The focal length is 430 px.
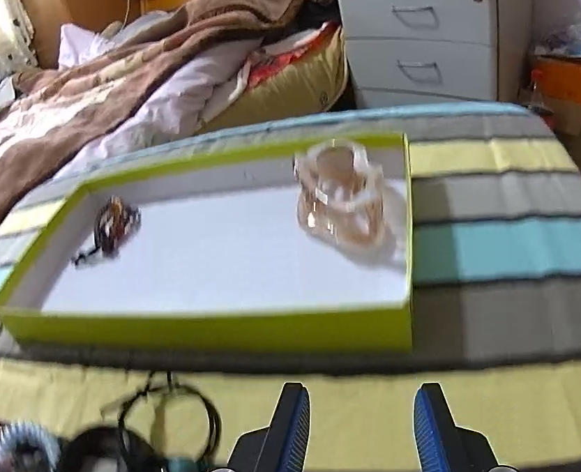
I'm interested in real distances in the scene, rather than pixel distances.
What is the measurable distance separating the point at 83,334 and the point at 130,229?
113 mm

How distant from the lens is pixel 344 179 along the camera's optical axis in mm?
242

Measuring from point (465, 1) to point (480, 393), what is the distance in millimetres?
868

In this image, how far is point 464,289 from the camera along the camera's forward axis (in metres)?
0.20

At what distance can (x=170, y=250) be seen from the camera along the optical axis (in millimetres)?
286

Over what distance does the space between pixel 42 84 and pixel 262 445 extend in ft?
6.77

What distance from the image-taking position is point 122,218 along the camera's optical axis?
0.32 metres

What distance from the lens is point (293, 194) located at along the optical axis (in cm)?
30.0

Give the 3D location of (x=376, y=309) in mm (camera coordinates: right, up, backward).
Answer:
(34, -29, -165)

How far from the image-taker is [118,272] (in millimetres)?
283

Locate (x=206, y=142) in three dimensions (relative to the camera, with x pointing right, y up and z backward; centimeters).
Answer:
(-8.5, 9.4, -41.7)

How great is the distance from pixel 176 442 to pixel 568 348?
18.4cm

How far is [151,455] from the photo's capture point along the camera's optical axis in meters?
0.17

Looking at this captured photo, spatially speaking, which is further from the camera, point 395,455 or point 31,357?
point 31,357

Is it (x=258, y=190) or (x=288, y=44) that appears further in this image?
(x=288, y=44)

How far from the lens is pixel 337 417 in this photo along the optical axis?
166mm

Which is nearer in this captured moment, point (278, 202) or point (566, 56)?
point (278, 202)

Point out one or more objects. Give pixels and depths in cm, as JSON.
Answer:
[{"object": "tray", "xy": [222, 331], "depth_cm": 19.3}]
